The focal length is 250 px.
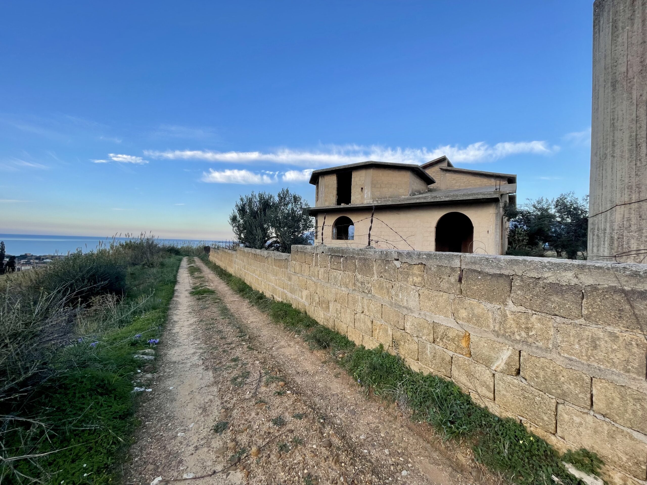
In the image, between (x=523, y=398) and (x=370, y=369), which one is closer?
(x=523, y=398)

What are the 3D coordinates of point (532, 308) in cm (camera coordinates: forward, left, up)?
(208, -174, -55)

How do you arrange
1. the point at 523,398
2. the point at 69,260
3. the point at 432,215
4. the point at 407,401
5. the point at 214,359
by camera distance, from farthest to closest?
the point at 432,215
the point at 69,260
the point at 214,359
the point at 407,401
the point at 523,398

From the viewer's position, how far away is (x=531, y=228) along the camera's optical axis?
13.7 meters

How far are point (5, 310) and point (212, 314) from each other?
14.6 ft

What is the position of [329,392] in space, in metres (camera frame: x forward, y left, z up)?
(3.14, -0.08, -1.88)

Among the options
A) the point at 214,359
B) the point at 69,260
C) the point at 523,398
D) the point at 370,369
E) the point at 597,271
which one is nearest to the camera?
the point at 597,271

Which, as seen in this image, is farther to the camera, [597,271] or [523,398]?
[523,398]

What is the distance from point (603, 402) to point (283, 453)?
2.42 meters

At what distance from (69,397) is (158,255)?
77.6 feet

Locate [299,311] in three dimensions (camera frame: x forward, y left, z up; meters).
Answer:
(5.95, 0.56, -1.64)

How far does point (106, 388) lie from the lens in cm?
286

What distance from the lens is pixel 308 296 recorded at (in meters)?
5.70

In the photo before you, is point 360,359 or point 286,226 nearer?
point 360,359

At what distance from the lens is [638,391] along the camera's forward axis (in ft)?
5.14

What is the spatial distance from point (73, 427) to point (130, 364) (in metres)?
1.59

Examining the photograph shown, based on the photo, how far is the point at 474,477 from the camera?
1942mm

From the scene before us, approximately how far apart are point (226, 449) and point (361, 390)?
5.29 ft

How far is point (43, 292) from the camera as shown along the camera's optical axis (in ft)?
12.2

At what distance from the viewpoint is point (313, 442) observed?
232cm

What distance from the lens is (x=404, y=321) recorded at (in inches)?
131

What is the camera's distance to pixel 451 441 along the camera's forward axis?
2248mm

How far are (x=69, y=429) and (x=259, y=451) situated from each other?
1.69m
